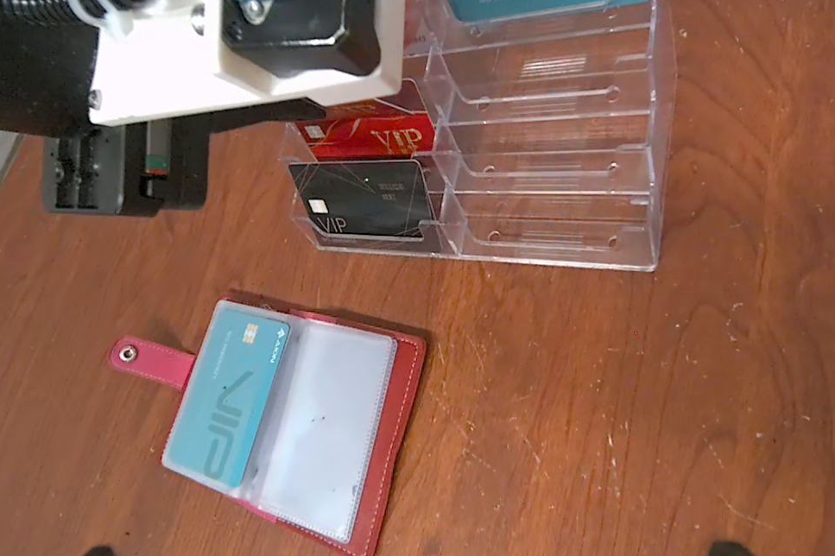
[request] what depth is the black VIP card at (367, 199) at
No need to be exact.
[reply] 32 centimeters
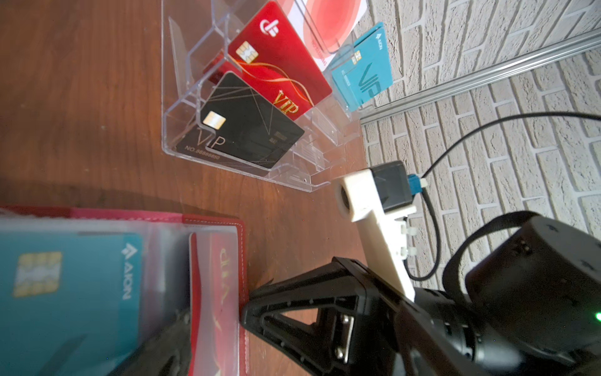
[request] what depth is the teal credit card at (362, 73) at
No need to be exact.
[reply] 22 centimeters
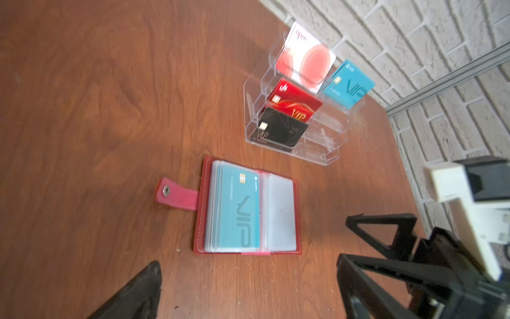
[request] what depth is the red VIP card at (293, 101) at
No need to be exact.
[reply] 26 centimeters
